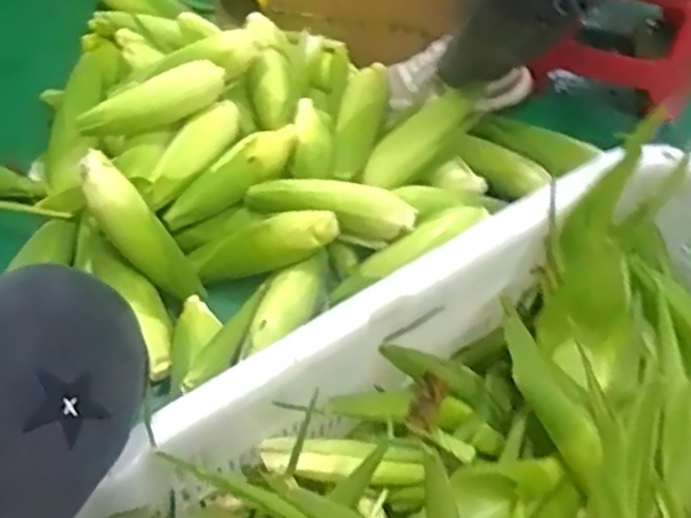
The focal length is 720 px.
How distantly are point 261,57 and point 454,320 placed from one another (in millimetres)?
573

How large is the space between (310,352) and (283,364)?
2.5cm

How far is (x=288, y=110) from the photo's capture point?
1.073 metres

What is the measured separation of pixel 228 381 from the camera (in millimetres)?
527

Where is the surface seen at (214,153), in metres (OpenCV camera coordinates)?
(-0.182, -0.143, 0.975)

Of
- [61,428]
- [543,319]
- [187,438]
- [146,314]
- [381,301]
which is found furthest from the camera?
[146,314]

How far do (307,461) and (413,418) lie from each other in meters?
0.104

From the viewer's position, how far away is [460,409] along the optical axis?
67.4 centimetres

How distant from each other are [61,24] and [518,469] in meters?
1.134

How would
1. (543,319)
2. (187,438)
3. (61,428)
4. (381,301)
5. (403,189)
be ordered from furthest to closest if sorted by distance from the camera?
(403,189), (543,319), (381,301), (187,438), (61,428)

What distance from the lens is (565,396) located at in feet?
2.108

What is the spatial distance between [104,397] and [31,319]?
0.065 metres

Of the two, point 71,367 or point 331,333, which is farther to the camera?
point 331,333

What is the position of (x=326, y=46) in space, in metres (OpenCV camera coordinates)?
(-0.035, -0.348, 1.185)

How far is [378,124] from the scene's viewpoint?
3.522 ft

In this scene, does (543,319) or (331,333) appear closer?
(331,333)

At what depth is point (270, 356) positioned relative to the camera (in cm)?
53.9

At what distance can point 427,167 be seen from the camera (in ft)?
3.411

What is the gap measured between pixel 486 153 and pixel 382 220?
0.211 metres

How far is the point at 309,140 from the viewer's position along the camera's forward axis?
1.064 metres

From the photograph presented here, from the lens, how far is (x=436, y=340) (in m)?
0.697

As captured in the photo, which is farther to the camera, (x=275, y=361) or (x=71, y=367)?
(x=275, y=361)

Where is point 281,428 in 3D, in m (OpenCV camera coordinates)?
(-0.055, 0.139, 0.594)
